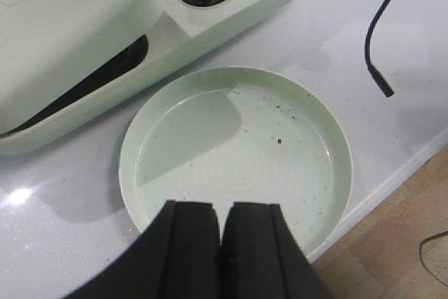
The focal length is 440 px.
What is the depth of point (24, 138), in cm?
32.1
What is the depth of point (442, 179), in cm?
119.8
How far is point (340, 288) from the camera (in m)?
1.057
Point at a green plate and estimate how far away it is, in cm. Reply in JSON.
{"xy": [227, 135], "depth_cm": 37.8}
